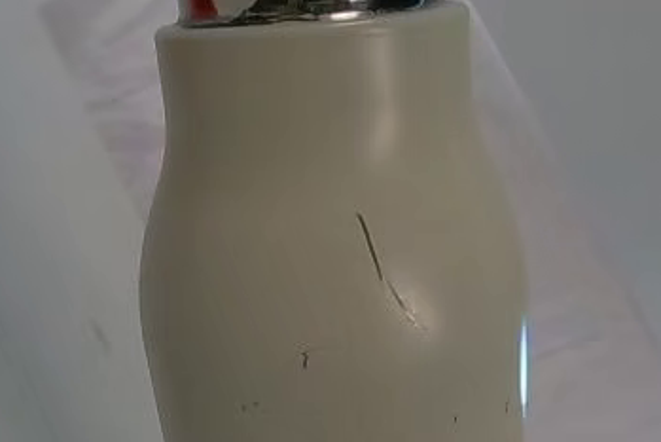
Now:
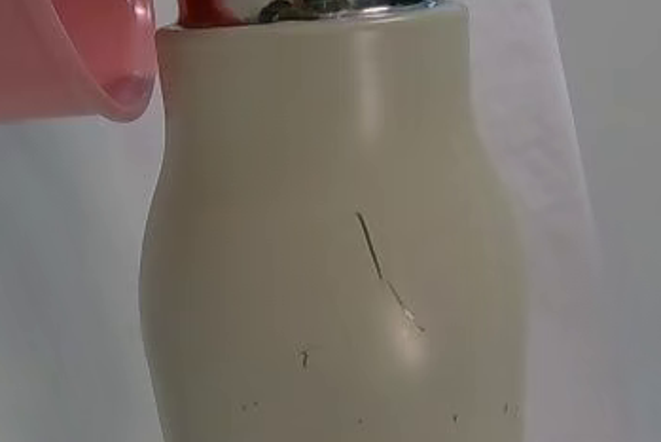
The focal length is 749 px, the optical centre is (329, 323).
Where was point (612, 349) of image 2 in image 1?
[565, 190]
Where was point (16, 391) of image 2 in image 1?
out of view
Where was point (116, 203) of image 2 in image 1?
[22, 221]
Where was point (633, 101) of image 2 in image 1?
out of view
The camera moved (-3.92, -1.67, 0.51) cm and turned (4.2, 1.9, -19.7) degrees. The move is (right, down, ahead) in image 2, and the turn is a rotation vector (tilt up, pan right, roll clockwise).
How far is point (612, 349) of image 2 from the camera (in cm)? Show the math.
Match in image 1: (565, 190)
Lens distortion: small
Corrected for the turn = (565, 190) rotated by (-4.2, -1.9, 19.7) degrees = (558, 327)
Disparity in x = 558 - 612 = -54 px
Pixels from centre = 558 - 329 = 229 px
Depth = (focal length * move right - pixels from centre * move ahead) / disparity = (749 * (-3.92) - 229 * 0.51) / (-54) = (-2936.08 - 116.79) / (-54) = -3052.87 / (-54) = 56.5 cm
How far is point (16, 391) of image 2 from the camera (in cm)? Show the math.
Match in image 1: out of view, so can't triangulate
Estimated depth ≈ 23.5 cm
